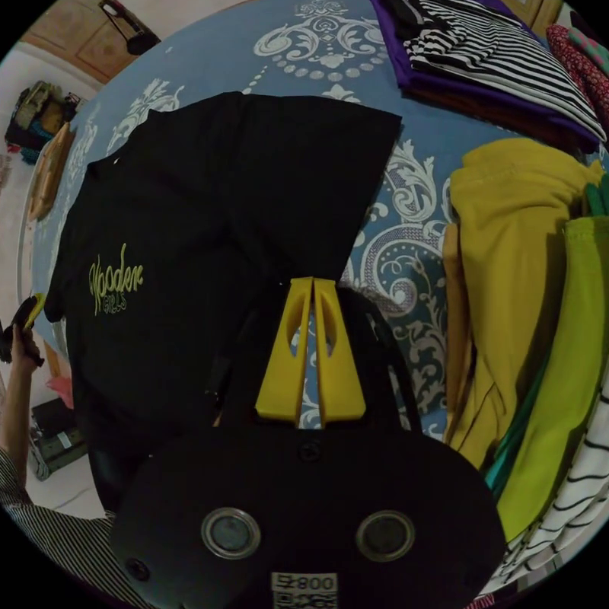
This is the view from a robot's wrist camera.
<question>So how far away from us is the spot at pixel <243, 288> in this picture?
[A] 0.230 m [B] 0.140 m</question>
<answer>A</answer>
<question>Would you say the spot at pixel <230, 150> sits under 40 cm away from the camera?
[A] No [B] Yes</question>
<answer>B</answer>
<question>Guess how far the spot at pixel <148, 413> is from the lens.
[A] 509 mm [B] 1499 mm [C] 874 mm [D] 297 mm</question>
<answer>D</answer>
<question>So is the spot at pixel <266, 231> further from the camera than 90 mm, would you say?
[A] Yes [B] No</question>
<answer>A</answer>
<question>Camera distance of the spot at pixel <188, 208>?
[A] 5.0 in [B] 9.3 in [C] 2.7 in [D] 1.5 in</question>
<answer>B</answer>
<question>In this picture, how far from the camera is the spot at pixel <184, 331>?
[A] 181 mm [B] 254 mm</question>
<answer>B</answer>
